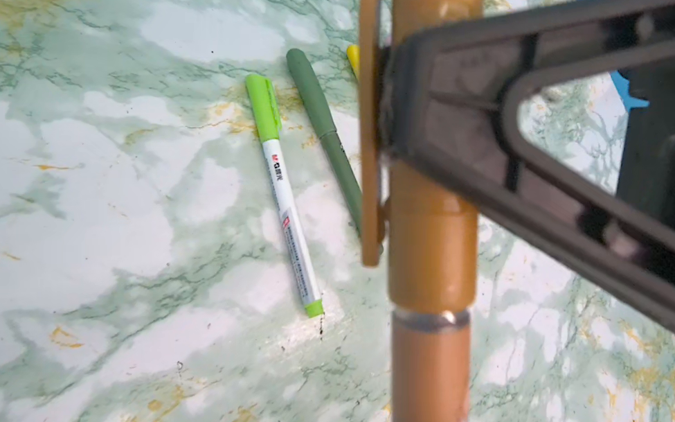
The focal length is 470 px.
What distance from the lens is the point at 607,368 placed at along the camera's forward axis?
1.281 ft

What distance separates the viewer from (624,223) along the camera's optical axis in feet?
0.18

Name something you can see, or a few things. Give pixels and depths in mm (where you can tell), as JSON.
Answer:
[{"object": "dark green pen", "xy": [328, 139], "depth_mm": 306}, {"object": "brown cap", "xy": [432, 256]}, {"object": "brown pen", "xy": [428, 399]}, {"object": "lime-capped pen", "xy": [285, 197], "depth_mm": 279}]

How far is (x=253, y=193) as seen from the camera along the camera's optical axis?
28.1 centimetres

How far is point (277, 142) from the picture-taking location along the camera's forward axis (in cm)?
28.8

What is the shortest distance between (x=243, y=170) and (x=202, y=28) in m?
0.09

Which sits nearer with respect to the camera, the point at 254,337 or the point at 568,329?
the point at 254,337

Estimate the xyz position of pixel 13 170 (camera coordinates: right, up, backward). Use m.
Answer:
(-0.136, 0.018, -0.231)

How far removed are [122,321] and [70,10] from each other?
0.15 meters

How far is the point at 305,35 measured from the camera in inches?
13.21

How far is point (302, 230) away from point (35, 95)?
0.460 feet

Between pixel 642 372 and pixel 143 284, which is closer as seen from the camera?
pixel 143 284

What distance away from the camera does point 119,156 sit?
253 mm

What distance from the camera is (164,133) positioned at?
0.877ft

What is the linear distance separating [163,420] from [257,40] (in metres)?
0.21

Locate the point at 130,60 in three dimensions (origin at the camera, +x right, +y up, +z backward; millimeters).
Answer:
(-107, 76, -270)

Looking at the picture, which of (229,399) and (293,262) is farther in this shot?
(293,262)

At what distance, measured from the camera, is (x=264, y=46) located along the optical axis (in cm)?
31.5
